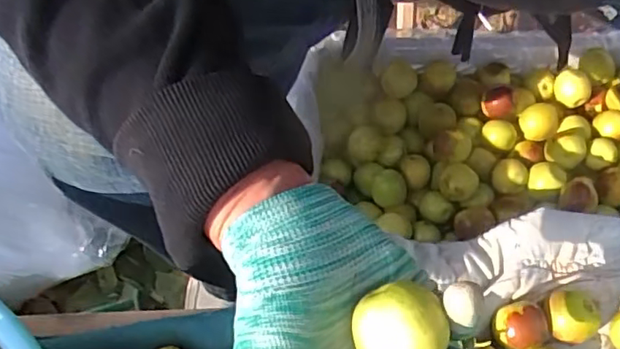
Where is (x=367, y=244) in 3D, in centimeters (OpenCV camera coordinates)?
(2.5, 3.1, 24.8)

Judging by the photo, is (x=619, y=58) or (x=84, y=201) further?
(x=619, y=58)

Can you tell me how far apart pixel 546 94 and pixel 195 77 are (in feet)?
1.561

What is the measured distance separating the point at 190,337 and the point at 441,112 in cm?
36.9

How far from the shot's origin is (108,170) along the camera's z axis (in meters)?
0.374

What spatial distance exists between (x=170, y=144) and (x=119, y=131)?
0.087ft

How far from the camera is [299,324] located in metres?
0.214

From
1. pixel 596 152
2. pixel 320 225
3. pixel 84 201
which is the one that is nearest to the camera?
pixel 320 225

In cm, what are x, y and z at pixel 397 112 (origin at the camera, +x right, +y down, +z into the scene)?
(9.8, -6.9, 63.0)

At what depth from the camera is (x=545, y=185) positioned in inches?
21.85

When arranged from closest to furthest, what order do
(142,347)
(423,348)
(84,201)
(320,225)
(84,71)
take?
(423,348) → (320,225) → (84,71) → (142,347) → (84,201)

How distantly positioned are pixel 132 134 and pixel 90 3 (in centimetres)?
5.9

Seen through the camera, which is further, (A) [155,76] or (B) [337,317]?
(A) [155,76]

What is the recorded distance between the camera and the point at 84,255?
25.04 inches

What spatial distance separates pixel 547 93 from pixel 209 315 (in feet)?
1.462

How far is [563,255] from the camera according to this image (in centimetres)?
38.7

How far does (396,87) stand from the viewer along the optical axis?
2.054 feet

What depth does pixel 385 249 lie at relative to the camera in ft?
0.823

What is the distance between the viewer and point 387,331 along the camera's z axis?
0.696 ft

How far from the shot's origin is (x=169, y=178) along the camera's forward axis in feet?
0.823

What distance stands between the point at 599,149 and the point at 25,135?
1.657 ft

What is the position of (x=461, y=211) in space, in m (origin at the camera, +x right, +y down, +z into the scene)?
(0.154, 0.037, 0.564)

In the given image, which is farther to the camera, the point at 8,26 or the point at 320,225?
the point at 8,26
